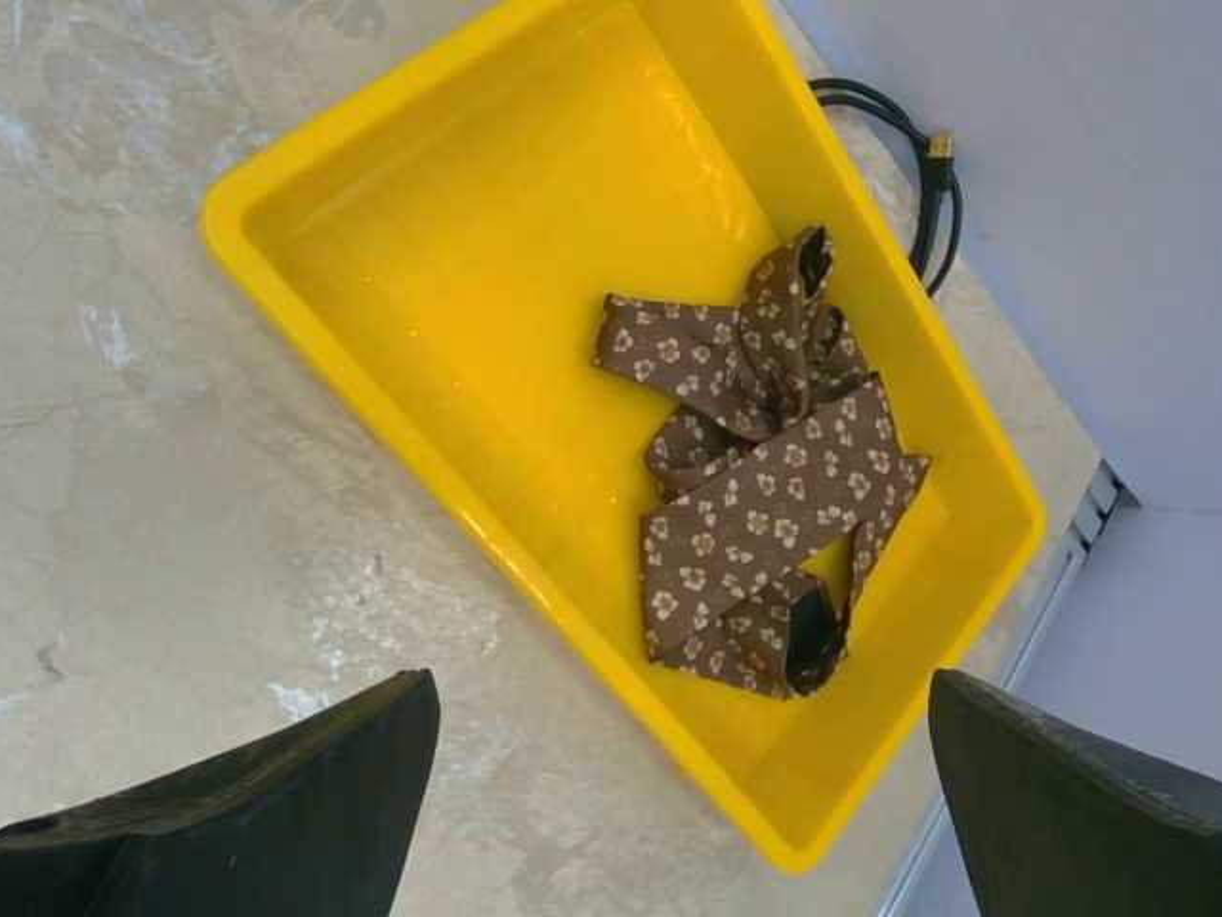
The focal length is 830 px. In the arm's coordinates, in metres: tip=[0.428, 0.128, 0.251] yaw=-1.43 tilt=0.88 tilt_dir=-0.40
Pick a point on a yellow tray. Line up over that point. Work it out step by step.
Yellow tray: pixel (443, 228)
Going straight down, the gripper lands at: (388, 552)
Error right in the picture ~ 0.022 m
Error up in the picture ~ 0.137 m
Picture right, in the arm's axes = (cos(yaw), sin(yaw)) = (cos(-1.43), sin(-1.43)) = (0.140, -0.990)
Picture up, in the arm's axes = (-sin(yaw), cos(yaw)) = (0.990, 0.140)
Move = error right * picture right + error up * picture up = 0.022 * (0.140, -0.990) + 0.137 * (0.990, 0.140) = (0.139, -0.003) m
New position = tip + move = (0.428, 0.128) + (0.139, -0.003) = (0.567, 0.125) m
Length of the move = sqrt(0.139**2 + (-0.003)**2) = 0.139 m
Lined up before moving (within 0.02 m)? 0.139 >= 0.02, so no
